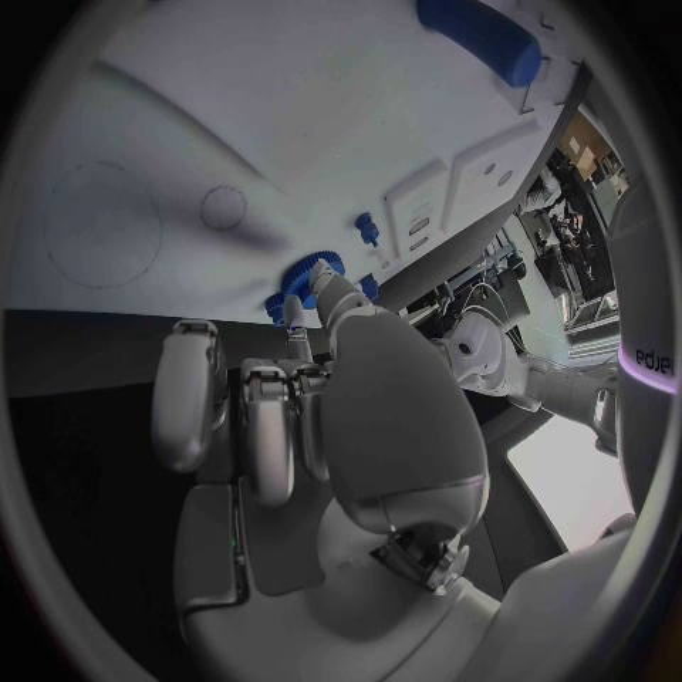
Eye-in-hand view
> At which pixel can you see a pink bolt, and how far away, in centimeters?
no pink bolt visible
> Point to a gear, then give the depth in centimeters.
x=300, y=280, 15.0 centimeters
